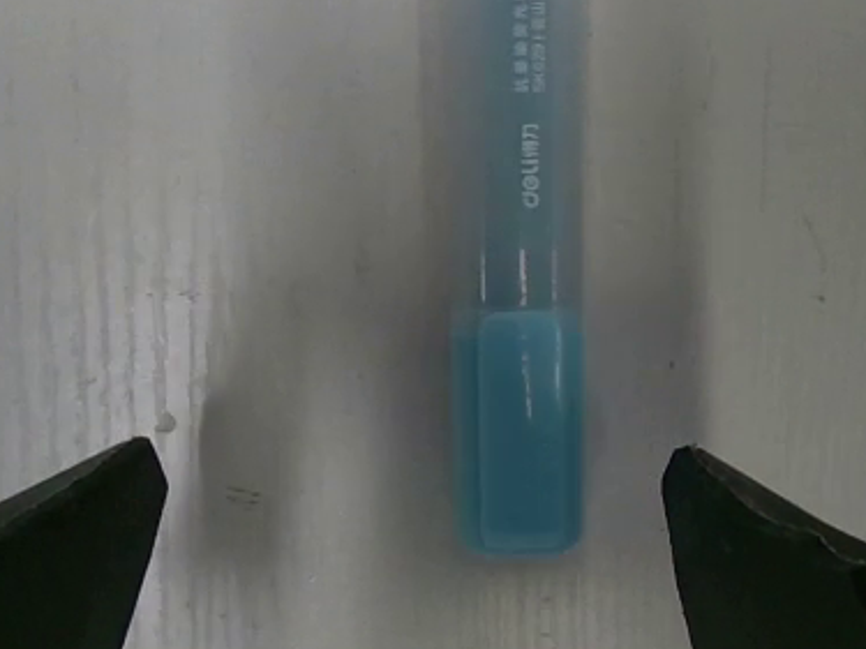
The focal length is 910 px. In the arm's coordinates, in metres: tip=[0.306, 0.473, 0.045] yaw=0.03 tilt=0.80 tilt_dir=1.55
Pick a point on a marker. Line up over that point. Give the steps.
Marker: pixel (513, 375)
Where the gripper would land: (410, 442)
Gap right in the image ≈ 0.016 m
Gap up in the image ≈ 0.015 m
Image right, in the arm's axes = (cos(yaw), sin(yaw)) = (cos(0.03), sin(0.03)) = (1.000, 0.030)
Image up, in the arm's axes = (-sin(yaw), cos(yaw)) = (-0.030, 1.000)
Move = gap right × image right + gap up × image up = 0.016 × (1.000, 0.030) + 0.015 × (-0.030, 1.000) = (0.016, 0.015) m
New position = tip + move = (0.306, 0.473) + (0.016, 0.015) = (0.322, 0.488) m
Distance to move = √(0.016² + 0.015²) = 0.022 m
Lined up before moving (within 0.02 m)? 0.022 ≥ 0.02, so no
